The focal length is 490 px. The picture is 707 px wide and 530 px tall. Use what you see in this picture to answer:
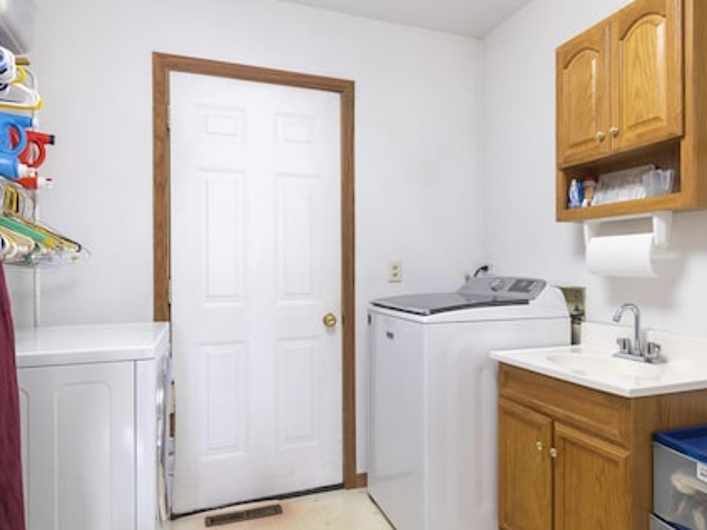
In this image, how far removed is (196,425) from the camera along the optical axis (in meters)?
2.48

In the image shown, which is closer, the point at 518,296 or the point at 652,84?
the point at 652,84

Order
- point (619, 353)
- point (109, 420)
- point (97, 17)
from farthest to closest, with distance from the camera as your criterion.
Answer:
1. point (97, 17)
2. point (619, 353)
3. point (109, 420)

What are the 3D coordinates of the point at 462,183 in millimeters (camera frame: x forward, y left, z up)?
(2904, -655, 487)

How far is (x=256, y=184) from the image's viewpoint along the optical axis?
8.48ft

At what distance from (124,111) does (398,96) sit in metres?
1.40

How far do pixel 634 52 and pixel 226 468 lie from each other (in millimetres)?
2547

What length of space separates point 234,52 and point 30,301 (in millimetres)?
1489

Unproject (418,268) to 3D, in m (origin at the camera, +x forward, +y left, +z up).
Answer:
(2.81, -0.38, -0.02)

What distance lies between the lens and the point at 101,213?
2.36 metres

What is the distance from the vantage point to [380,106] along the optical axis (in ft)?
9.09

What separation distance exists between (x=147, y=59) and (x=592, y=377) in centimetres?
236

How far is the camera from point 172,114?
247 cm

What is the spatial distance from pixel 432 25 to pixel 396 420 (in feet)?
7.14

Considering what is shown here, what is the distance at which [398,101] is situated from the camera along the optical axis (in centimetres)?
280

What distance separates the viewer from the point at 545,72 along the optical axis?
7.88ft

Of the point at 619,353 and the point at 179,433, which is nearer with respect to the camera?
the point at 619,353

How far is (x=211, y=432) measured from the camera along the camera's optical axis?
8.19ft

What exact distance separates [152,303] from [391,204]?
1.33m

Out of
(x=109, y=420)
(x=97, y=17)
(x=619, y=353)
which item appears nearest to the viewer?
(x=109, y=420)

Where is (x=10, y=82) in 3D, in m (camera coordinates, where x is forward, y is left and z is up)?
(0.93, 0.61, 0.32)

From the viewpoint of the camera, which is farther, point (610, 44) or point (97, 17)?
point (97, 17)

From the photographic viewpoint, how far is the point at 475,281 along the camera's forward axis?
2.55m
